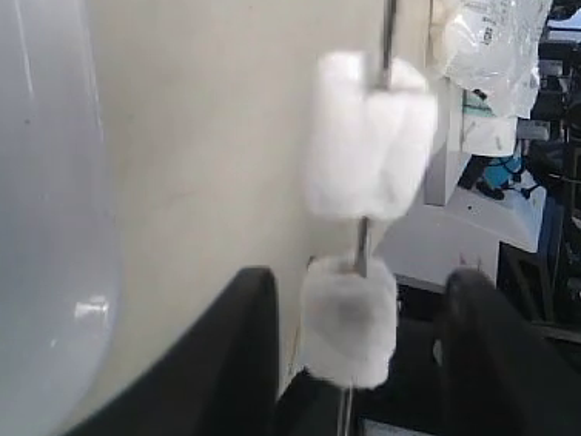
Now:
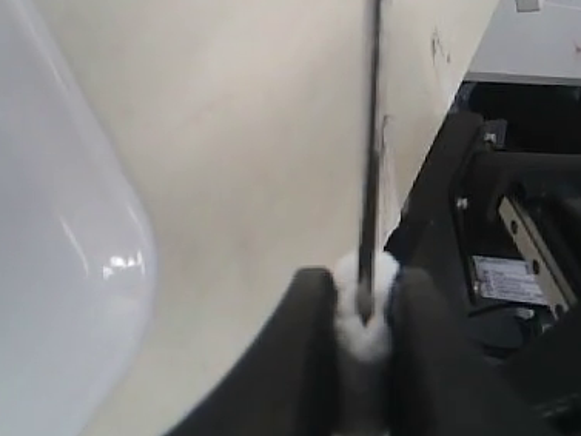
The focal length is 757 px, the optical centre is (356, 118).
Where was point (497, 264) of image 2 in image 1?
[386, 431]
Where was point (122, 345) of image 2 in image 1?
[67, 395]
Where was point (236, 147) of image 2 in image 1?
[194, 241]
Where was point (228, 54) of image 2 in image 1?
[208, 154]
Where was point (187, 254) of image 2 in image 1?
[132, 329]
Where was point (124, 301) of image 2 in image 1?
[80, 350]
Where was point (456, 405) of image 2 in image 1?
on the gripper
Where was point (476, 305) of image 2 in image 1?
out of view
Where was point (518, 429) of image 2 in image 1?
on the gripper
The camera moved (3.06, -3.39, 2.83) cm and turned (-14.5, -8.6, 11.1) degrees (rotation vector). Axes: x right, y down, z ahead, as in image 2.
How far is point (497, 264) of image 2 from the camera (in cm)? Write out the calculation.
Match in image 1: (386, 431)
Lens distortion: small
With the camera's turn undone = (386, 431) rotated by (14.5, 8.6, -11.1) degrees = (535, 207)
Parallax in y = 207 − 264 = -57 px
Pixels from centre = 207 − 118 = 89 px
Depth = (focal length × move down − pixels from centre × move ahead) / parallax = (757 × (-3.39) − 89 × 2.83) / (-57) = (-2566.23 − 251.87) / (-57) = -2818.1 / (-57) = 49.4 cm
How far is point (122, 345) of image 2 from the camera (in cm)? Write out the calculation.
Match in image 1: (67, 395)
Lens distortion: small
With the camera's turn undone = (67, 395) rotated by (14.5, 8.6, -11.1) degrees = (239, 221)
Parallax in y = 221 − 345 = -124 px
Pixels from centre = 221 − 118 = 103 px
Depth = (focal length × move down − pixels from centre × move ahead) / parallax = (757 × (-3.39) − 103 × 2.83) / (-124) = (-2566.23 − 291.49) / (-124) = -2857.72 / (-124) = 23.0 cm
